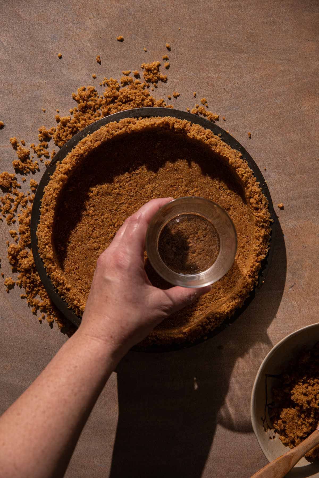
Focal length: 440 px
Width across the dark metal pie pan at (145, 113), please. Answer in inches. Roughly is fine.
about 9 in
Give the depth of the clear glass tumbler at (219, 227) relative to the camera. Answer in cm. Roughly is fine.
about 41 cm
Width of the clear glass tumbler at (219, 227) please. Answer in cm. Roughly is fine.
about 8 cm
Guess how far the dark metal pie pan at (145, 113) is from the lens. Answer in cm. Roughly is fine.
about 42 cm
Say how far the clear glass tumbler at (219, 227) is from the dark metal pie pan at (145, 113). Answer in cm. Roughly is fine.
about 13 cm
